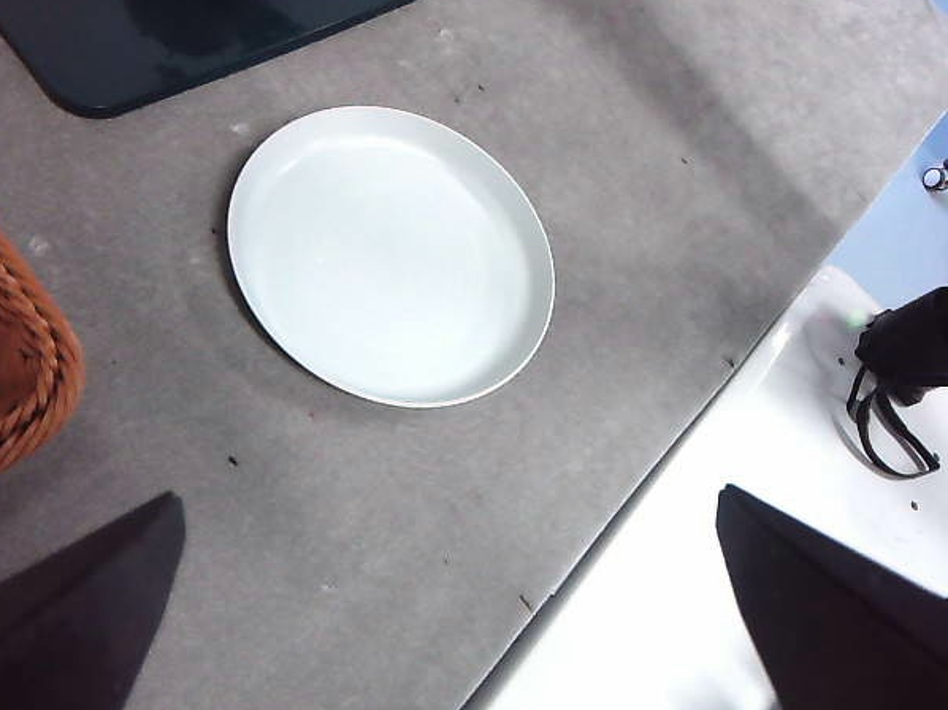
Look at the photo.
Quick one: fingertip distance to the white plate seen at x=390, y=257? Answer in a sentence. It measures 29.8 cm.
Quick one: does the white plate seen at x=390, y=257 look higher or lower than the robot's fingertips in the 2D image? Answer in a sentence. The white plate seen at x=390, y=257 is higher in the 2D image.
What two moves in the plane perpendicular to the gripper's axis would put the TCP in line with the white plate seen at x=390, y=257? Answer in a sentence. The gripper should go 3.6 cm to the left and 3.1 cm down.
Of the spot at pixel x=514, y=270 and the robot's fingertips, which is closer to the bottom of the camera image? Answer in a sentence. The robot's fingertips are closer to the bottom edge than the spot at pixel x=514, y=270.
